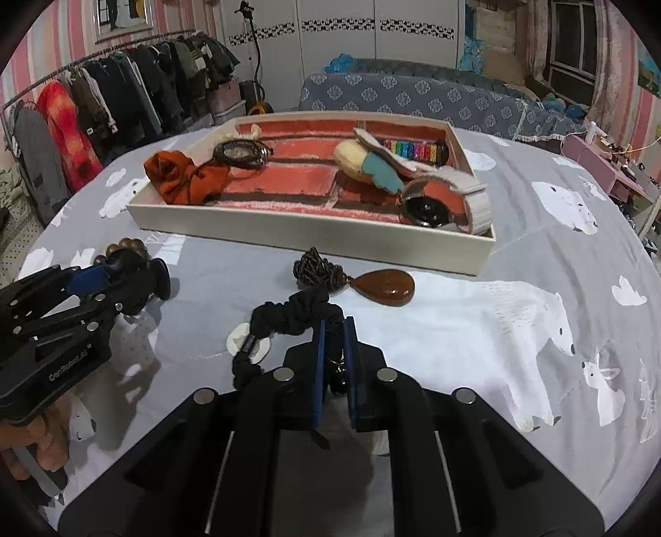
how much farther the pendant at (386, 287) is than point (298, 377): 7.5 centimeters
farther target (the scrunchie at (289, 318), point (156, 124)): Point (156, 124)
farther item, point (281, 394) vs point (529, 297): Point (529, 297)
